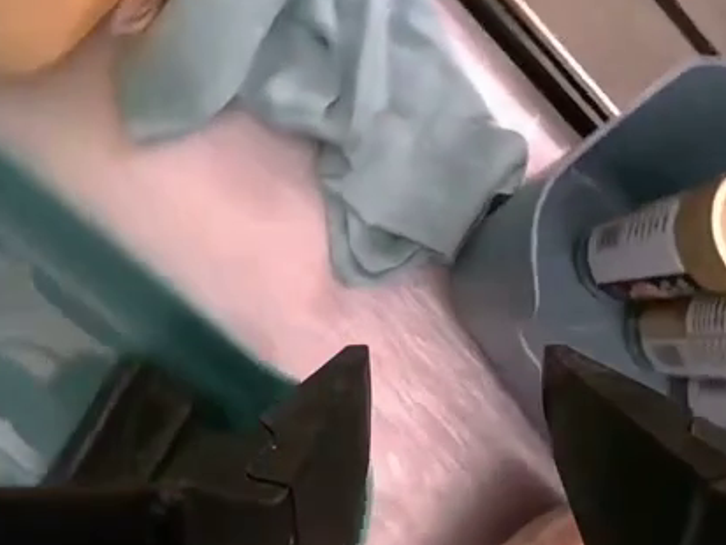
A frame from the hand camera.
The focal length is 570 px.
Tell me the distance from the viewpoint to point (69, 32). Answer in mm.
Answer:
About 254mm.
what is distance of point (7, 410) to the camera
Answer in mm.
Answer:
It's roughly 266mm from the lens.
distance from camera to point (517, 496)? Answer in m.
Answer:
Depth: 0.343m.
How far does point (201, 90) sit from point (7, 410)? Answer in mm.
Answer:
About 173mm.
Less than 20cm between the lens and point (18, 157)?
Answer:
nope
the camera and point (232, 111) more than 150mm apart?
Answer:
yep
